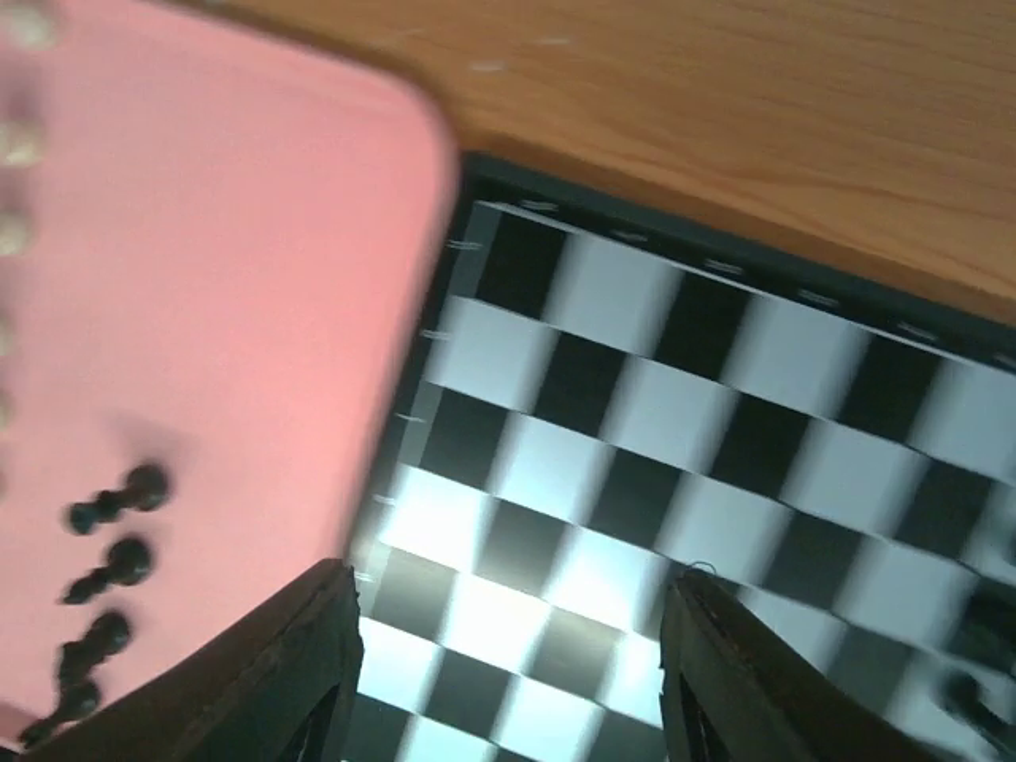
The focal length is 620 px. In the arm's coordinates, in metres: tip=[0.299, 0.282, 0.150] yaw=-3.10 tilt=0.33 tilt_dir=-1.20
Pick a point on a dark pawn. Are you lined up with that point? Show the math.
Dark pawn: pixel (129, 559)
Spot straight below the gripper: (557, 428)
Gap right in the picture ~ -0.173 m
Gap up in the picture ~ -0.060 m
Picture right, in the arm's axes = (cos(yaw), sin(yaw)) = (cos(-3.10), sin(-3.10)) = (-0.999, -0.042)
Picture up, in the arm's axes = (-sin(yaw), cos(yaw)) = (0.042, -0.999)
Move = gap right * picture right + gap up * picture up = -0.173 * (-0.999, -0.042) + (-0.060) * (0.042, -0.999) = (0.170, 0.067) m
Goal = tip + move = (0.299, 0.282) + (0.170, 0.067) = (0.469, 0.349) m
Distance to move = sqrt(0.170**2 + 0.067**2) = 0.183 m
Lined up (within 0.02 m)? 0.183 >= 0.02, so no
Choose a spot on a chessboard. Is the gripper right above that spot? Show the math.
Chessboard: pixel (643, 392)
Spot straight below the gripper: (557, 428)
Gap right in the picture ~ 0.029 m
Gap up in the picture ~ 0.014 m
Picture right, in the arm's axes = (cos(yaw), sin(yaw)) = (cos(-3.10), sin(-3.10)) = (-0.999, -0.042)
Picture up, in the arm's axes = (-sin(yaw), cos(yaw)) = (0.042, -0.999)
Move = gap right * picture right + gap up * picture up = 0.029 * (-0.999, -0.042) + 0.014 * (0.042, -0.999) = (-0.028, -0.015) m
Goal = tip + move = (0.299, 0.282) + (-0.028, -0.015) = (0.271, 0.267) m
Distance to move = sqrt((-0.028)**2 + (-0.015)**2) = 0.032 m
Lined up (within 0.02 m)? 0.032 >= 0.02, so no
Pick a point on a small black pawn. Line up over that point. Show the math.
Small black pawn: pixel (83, 697)
Spot straight below the gripper: (557, 428)
Gap right in the picture ~ -0.202 m
Gap up in the picture ~ -0.125 m
Picture right, in the arm's axes = (cos(yaw), sin(yaw)) = (cos(-3.10), sin(-3.10)) = (-0.999, -0.042)
Picture up, in the arm's axes = (-sin(yaw), cos(yaw)) = (0.042, -0.999)
Move = gap right * picture right + gap up * picture up = -0.202 * (-0.999, -0.042) + (-0.125) * (0.042, -0.999) = (0.197, 0.133) m
Goal = tip + move = (0.299, 0.282) + (0.197, 0.133) = (0.496, 0.415) m
Distance to move = sqrt(0.197**2 + 0.133**2) = 0.238 m
Lined up to begin with (within 0.02 m)? 0.238 >= 0.02, so no
